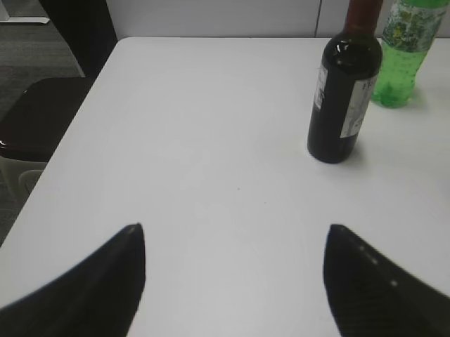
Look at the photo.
TCP delta to the bottle at (352, 56): Right 4.6 inches, then up 1.9 inches, then forward 9.6 inches
